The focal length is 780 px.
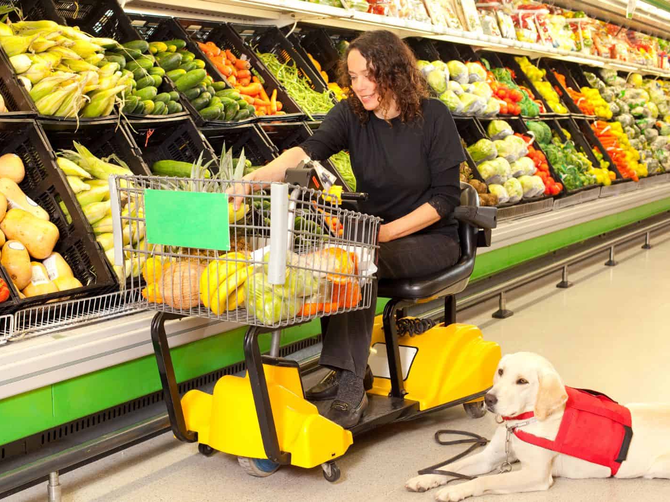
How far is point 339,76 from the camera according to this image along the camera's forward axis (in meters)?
3.28

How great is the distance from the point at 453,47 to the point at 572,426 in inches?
174

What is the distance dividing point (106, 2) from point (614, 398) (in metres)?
2.94

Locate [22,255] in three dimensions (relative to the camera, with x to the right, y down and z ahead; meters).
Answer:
(-1.09, 0.01, 2.71)

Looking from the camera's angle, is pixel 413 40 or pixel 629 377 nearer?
pixel 629 377

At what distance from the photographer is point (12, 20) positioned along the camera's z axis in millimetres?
3406

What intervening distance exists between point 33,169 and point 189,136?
823 millimetres

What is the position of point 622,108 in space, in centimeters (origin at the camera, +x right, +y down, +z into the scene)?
(319, -158, 873)

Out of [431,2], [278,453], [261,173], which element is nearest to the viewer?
[278,453]

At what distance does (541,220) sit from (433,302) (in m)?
1.26

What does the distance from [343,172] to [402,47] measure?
149 centimetres

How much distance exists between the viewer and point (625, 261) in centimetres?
687

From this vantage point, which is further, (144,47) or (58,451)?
(144,47)

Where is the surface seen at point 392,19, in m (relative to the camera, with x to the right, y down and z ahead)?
(0.35, -1.42, 4.79)

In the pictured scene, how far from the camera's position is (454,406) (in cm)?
338

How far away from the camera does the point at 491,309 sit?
5092 mm

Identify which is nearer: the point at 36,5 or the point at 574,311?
the point at 36,5

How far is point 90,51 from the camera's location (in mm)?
3365

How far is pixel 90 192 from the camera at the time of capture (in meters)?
3.08

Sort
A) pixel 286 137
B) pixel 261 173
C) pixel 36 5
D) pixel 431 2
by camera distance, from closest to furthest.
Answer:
pixel 261 173
pixel 36 5
pixel 286 137
pixel 431 2

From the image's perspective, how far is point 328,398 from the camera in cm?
286

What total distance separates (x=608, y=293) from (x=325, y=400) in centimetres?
336

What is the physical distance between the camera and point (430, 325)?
10.3ft
